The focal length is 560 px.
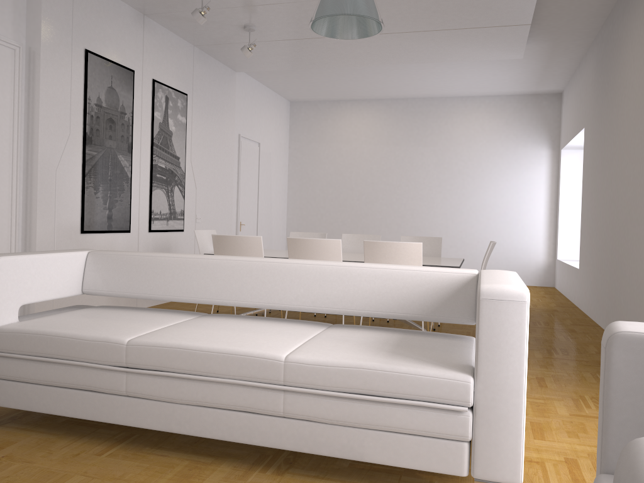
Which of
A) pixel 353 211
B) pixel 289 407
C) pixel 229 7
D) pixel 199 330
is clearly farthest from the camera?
pixel 353 211

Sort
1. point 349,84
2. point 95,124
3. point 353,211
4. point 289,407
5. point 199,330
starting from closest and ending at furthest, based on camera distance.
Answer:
point 289,407 → point 199,330 → point 95,124 → point 349,84 → point 353,211

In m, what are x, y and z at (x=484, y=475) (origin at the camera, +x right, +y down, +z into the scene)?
(0.60, 0.91, 2.07)

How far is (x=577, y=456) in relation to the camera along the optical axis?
263cm

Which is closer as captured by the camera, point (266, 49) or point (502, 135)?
point (266, 49)

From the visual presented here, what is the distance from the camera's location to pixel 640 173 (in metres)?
4.80

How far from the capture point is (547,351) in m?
4.82

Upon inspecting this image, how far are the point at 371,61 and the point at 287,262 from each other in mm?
5510

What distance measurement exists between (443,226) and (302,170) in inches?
120

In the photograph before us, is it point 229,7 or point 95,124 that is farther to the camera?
point 229,7

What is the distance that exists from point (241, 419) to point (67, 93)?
159 inches

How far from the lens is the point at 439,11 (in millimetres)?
5897

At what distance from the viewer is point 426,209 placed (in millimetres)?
10727

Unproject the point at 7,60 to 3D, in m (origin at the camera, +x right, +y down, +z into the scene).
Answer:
(-2.65, -1.42, 4.70)

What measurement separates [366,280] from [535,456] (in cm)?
114

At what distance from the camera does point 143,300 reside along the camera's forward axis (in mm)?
6429

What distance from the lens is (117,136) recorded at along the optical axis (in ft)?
19.2

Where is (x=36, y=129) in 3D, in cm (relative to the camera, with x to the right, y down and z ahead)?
(-248, -88, 485)

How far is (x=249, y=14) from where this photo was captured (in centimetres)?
616

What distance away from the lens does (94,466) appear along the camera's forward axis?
7.78 feet

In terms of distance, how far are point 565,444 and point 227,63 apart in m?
6.89

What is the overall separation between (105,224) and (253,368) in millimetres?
3969

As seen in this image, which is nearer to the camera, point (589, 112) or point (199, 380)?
point (199, 380)
